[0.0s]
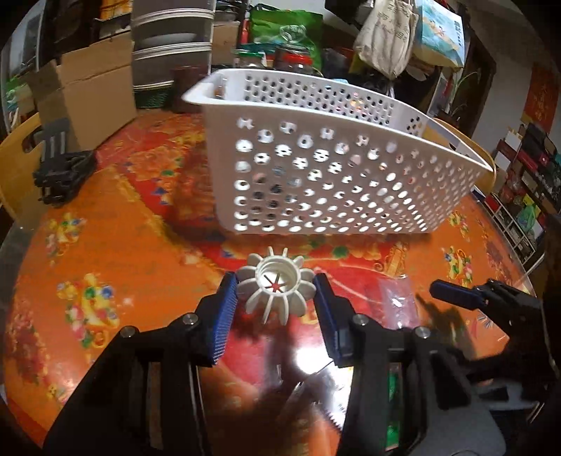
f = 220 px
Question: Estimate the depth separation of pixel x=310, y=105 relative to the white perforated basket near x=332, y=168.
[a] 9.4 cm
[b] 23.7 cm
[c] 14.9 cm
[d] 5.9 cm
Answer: c

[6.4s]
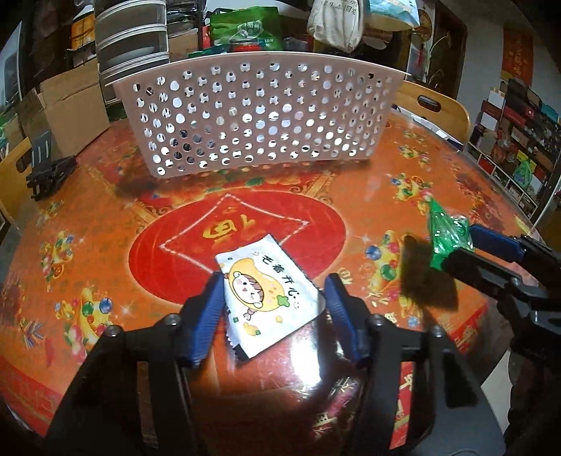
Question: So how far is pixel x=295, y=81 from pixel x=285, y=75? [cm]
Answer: 1.0 cm

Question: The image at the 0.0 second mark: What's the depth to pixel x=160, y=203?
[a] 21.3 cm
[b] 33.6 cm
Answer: a

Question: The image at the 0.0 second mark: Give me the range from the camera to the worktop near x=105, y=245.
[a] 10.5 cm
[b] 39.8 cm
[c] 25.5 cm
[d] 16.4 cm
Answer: d

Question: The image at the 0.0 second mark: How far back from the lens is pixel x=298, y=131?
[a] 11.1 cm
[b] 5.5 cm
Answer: a

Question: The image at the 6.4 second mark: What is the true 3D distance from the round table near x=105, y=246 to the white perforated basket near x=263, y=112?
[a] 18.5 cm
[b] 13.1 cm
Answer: a

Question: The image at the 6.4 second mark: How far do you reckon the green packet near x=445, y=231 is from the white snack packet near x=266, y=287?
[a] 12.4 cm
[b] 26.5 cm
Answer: a

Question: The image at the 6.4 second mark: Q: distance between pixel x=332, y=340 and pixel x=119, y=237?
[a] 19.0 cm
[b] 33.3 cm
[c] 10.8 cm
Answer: a

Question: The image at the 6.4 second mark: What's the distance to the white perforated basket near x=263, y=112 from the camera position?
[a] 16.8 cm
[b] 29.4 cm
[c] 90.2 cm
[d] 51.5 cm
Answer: a

